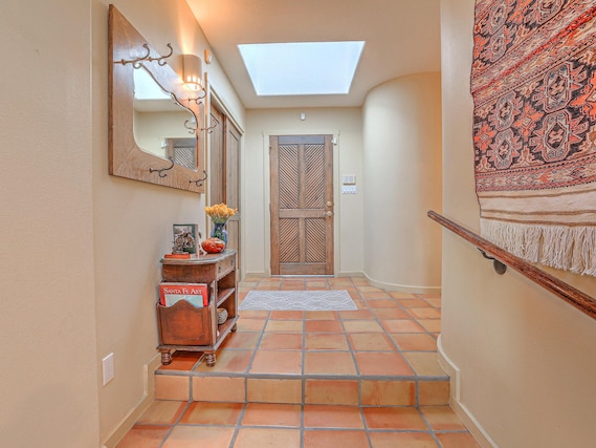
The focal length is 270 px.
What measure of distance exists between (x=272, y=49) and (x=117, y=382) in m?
3.42

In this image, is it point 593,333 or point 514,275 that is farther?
point 514,275

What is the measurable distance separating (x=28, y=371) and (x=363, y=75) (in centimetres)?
354

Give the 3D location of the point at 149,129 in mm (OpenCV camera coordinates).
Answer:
(-837, -530, 1520)

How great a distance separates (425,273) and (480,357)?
1.97 meters

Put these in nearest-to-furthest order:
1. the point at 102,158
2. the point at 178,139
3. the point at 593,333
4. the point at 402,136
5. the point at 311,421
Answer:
the point at 593,333
the point at 102,158
the point at 311,421
the point at 178,139
the point at 402,136

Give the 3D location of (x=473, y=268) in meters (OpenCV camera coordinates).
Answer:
(0.84, 0.21, 1.32)

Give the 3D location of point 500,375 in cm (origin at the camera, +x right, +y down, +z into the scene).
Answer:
(83, 62, 114)

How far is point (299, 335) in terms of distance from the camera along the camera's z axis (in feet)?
6.60

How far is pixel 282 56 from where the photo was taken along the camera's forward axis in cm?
326

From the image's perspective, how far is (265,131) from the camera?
4.07 m

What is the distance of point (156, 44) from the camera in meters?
1.60

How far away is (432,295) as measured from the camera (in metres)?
3.07

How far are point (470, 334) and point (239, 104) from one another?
3586 mm

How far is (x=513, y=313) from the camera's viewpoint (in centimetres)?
106

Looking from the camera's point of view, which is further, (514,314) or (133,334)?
(133,334)

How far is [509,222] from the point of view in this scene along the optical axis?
1.05 m

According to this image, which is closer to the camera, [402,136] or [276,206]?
[402,136]

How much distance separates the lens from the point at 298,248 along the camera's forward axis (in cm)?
414

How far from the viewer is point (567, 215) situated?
82 centimetres

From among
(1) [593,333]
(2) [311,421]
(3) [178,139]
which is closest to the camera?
(1) [593,333]

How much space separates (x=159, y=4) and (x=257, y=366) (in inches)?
87.7

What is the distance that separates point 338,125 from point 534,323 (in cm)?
359
